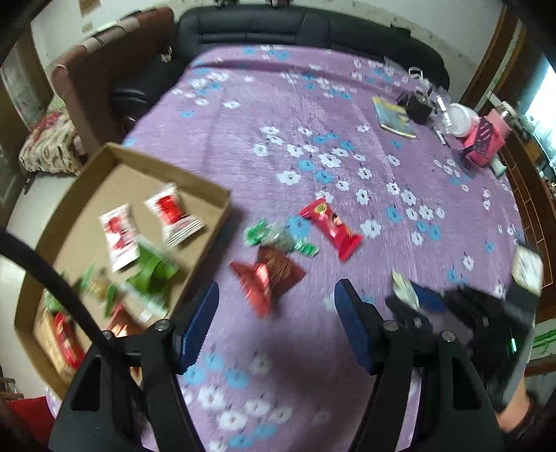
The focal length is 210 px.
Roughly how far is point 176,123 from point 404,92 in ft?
1.55

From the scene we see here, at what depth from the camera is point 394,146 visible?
0.983ft

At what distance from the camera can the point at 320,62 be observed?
35.7 cm

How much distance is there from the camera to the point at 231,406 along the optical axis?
141 millimetres

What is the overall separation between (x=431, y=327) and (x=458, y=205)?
0.799 feet

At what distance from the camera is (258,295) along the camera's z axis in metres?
0.16

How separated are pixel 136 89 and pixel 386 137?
115.9cm

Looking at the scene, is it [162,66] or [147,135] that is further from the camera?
[162,66]

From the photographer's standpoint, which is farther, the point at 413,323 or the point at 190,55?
the point at 190,55

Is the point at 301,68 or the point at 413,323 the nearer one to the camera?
the point at 413,323

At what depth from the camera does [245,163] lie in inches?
9.92

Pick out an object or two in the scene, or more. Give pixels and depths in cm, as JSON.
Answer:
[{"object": "bright red packet", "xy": [330, 228], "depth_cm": 20.8}, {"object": "green candy", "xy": [278, 238], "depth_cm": 20.0}, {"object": "dark red wrapper", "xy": [274, 278], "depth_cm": 17.0}, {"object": "cardboard tray", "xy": [209, 243], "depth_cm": 17.8}, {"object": "pale packet", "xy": [401, 287], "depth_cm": 18.9}]

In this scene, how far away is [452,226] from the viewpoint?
24.3cm

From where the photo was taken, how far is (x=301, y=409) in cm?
14.4

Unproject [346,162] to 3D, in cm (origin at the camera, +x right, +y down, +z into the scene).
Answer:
(9.2, -8.8, 26.0)

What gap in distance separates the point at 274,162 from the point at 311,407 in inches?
10.79

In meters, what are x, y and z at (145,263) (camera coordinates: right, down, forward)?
(-0.111, 0.029, 0.156)

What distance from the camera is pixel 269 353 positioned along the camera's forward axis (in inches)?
6.63
